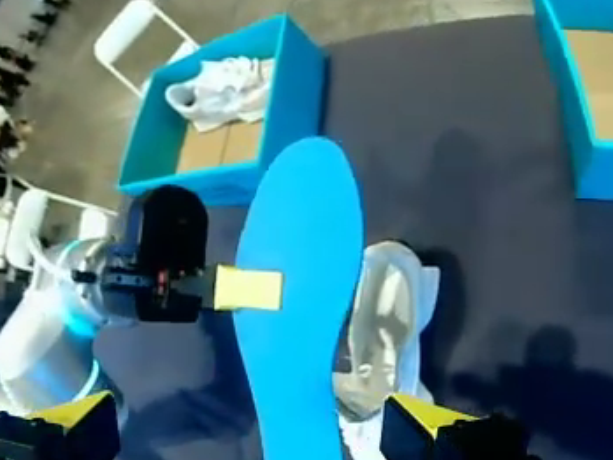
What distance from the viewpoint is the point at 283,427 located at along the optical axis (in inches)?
8.41

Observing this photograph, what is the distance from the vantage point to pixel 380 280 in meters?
0.445

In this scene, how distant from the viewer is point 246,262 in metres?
0.239

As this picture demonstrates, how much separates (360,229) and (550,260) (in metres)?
0.339

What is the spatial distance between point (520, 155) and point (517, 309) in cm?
20.7

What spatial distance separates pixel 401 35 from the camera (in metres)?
0.599

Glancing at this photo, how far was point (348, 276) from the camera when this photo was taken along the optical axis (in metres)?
0.203

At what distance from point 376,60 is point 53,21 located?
7166mm

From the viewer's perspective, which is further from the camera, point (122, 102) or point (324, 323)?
point (122, 102)

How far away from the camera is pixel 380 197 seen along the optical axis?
0.541m

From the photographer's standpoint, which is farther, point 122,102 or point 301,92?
point 122,102

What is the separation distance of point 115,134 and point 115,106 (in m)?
0.379

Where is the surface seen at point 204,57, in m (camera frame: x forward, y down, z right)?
(0.667, -0.353, -0.191)

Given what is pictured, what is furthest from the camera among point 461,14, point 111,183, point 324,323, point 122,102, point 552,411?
point 122,102

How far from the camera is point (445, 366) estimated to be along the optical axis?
427 mm

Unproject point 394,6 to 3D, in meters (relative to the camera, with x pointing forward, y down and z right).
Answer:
(1.630, -1.157, 0.490)

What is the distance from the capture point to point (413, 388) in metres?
0.378

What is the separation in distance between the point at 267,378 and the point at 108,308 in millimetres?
175

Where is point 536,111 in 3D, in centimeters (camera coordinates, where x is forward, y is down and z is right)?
(44.5, -17.7, 34.0)

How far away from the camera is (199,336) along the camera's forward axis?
639 mm

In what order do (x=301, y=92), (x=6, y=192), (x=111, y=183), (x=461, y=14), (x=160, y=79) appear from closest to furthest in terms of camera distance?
(x=301, y=92), (x=160, y=79), (x=461, y=14), (x=111, y=183), (x=6, y=192)

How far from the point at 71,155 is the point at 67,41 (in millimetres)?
3033

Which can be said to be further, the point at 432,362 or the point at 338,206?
the point at 432,362
